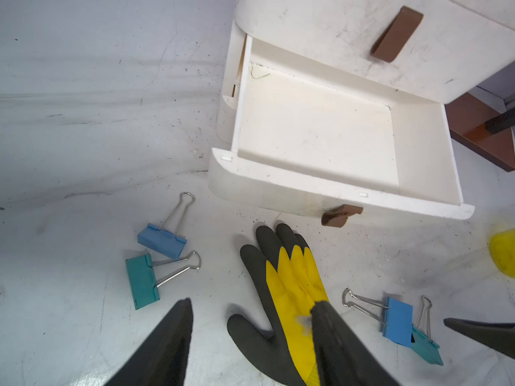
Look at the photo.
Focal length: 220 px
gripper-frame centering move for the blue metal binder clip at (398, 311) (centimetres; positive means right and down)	(+20.3, +19.5)
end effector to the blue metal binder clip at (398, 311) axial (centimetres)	13.8
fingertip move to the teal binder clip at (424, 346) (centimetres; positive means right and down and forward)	(+23.5, +23.0, +11.4)
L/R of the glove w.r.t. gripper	right
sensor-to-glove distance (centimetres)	27.3
